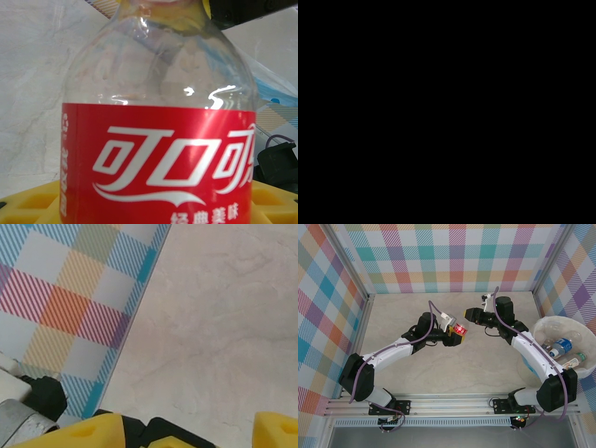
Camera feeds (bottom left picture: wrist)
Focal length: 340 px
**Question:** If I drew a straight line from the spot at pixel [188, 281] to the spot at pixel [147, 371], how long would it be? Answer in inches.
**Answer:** 7.1 inches.

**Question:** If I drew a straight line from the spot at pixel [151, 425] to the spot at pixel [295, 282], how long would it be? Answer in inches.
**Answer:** 12.5 inches.

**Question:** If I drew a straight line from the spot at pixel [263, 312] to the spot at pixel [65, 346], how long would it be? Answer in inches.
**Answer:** 18.5 inches.

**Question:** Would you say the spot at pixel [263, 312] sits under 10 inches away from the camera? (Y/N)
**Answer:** N.

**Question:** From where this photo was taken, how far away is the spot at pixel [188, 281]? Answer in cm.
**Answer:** 62.4 centimetres.

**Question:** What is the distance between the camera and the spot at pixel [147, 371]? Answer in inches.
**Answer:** 25.3 inches.

